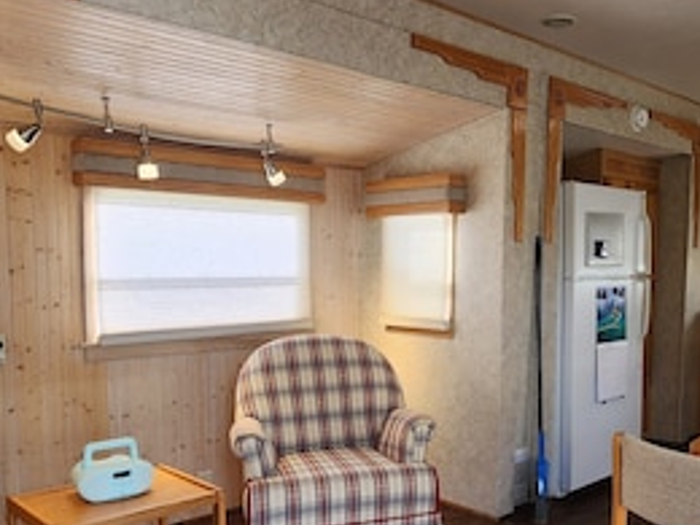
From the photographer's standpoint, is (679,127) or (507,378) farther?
(679,127)

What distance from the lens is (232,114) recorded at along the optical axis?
11.2 ft

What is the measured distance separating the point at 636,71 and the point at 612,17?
1.01 metres

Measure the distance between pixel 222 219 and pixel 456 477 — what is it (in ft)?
6.16

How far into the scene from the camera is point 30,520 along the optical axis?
259 centimetres

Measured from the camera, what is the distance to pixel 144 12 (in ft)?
7.88

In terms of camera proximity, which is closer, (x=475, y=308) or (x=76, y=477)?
(x=76, y=477)

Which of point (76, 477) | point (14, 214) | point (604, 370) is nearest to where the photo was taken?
point (76, 477)

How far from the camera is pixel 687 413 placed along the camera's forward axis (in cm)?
500

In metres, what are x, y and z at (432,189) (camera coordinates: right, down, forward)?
(0.45, -0.36, 3.79)

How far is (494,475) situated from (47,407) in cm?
216

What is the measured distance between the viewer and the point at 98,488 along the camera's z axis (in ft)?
8.86

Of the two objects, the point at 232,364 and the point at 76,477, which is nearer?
the point at 76,477

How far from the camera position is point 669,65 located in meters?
3.95

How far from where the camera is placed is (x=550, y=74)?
377 centimetres

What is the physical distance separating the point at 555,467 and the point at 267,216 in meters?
2.13

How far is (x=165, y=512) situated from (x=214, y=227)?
1678 mm

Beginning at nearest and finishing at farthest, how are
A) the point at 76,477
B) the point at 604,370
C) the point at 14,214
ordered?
the point at 76,477, the point at 14,214, the point at 604,370

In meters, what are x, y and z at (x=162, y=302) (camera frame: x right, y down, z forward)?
(-0.91, 0.23, 3.78)

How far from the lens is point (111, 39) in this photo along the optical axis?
2563 millimetres

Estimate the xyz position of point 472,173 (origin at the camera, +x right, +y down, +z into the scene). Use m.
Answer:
(0.65, -0.44, 3.72)

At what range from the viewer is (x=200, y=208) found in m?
3.91

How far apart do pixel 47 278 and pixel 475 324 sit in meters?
2.02
